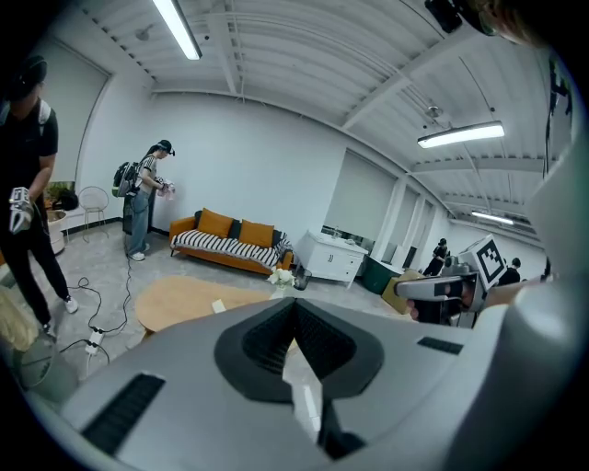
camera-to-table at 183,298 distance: 0.66 m
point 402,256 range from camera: 3.29 m
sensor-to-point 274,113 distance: 1.92 m
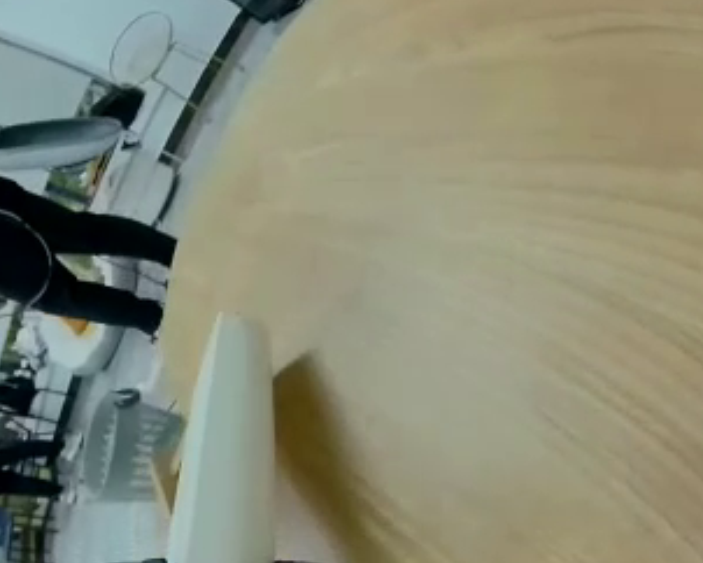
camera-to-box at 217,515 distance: 0.08 m
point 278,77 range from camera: 0.34 m
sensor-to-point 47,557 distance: 1.55 m
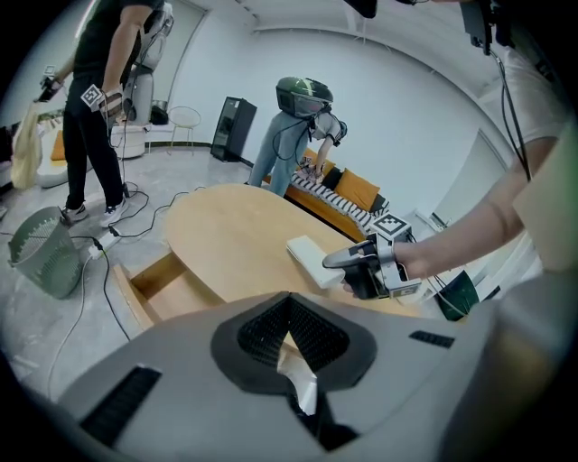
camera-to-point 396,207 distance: 1.57 m
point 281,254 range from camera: 0.35 m
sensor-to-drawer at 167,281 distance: 0.26 m
